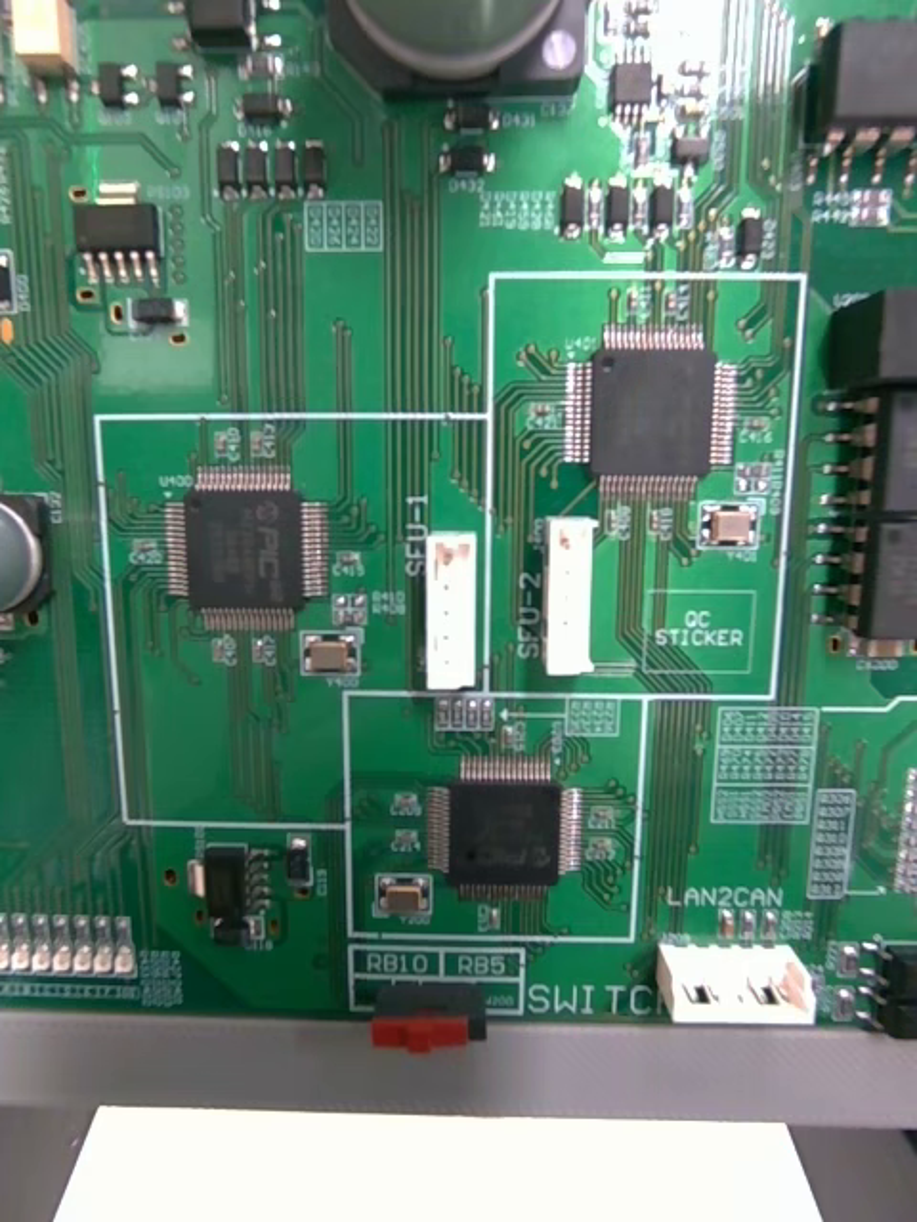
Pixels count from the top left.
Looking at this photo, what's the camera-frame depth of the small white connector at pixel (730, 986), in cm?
6.6 centimeters
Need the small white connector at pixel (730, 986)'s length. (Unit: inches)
0.5 inches
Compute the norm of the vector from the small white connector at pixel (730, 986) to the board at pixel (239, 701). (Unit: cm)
5.0 centimeters
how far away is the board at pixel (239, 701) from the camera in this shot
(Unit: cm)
6.6 centimeters
